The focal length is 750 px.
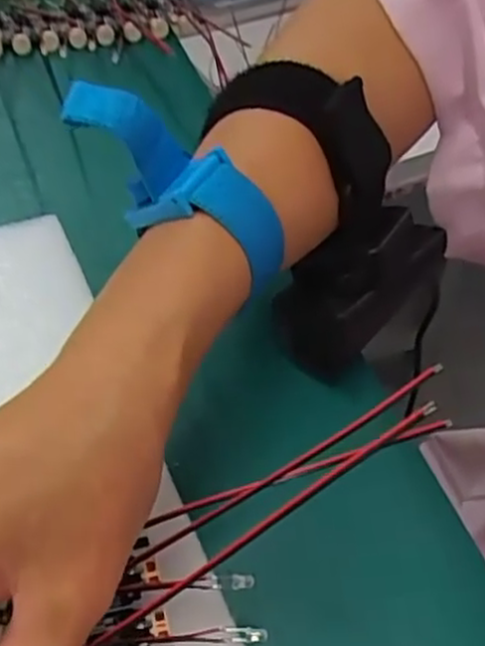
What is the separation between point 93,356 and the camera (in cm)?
18.8

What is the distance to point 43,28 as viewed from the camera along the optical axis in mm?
443

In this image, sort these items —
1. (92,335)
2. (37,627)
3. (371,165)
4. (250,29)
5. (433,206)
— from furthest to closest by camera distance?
(250,29) → (433,206) → (371,165) → (92,335) → (37,627)

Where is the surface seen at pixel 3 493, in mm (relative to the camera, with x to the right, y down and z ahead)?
(-51, 36, 157)

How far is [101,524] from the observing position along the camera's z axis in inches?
6.54

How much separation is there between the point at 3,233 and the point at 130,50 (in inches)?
7.16

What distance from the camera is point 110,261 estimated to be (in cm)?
31.8

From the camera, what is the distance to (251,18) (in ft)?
3.456

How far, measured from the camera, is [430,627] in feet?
0.694

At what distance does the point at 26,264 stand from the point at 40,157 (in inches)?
3.47

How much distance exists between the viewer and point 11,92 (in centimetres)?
40.9

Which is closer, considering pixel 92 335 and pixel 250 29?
pixel 92 335

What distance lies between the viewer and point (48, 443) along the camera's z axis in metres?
0.165

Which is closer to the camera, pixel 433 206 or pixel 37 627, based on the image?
pixel 37 627

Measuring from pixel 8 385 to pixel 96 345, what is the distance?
0.260ft

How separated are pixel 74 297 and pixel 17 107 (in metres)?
0.163

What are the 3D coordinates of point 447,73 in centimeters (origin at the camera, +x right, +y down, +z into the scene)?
(7.0, -8.5, 26.8)

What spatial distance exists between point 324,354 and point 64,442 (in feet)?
0.415

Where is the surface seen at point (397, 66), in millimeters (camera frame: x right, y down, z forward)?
(52, -86, 262)

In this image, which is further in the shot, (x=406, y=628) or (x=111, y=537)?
(x=406, y=628)

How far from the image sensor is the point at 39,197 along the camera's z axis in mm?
350

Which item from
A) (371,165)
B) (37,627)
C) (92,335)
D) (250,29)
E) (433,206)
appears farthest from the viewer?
(250,29)

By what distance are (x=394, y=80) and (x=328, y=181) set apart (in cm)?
5.1
